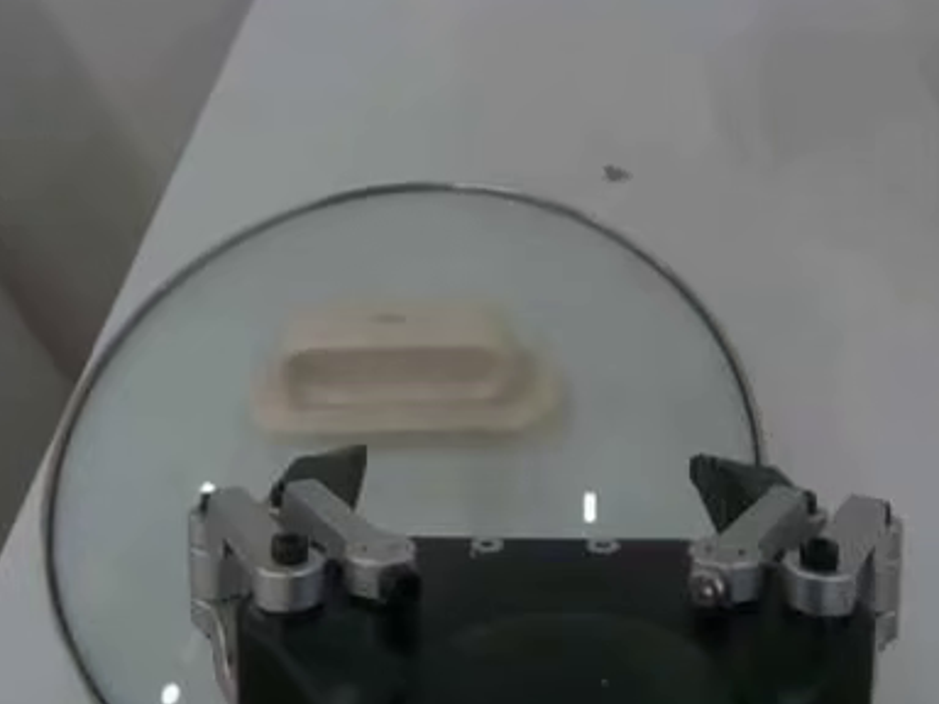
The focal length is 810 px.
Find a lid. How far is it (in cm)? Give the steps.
Location: (578, 475)
Endpoints: (45, 544), (692, 298)
Span in pixels = √((692 − 45)² + (544 − 298)²) = 692 px
True span ≈ 28.3 cm
Distance = focal length × true span / span in pixels = 810 × 28.3 / 692 = 33.1 cm
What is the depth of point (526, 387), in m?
0.31
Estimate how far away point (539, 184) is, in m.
0.44
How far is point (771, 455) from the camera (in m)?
0.33
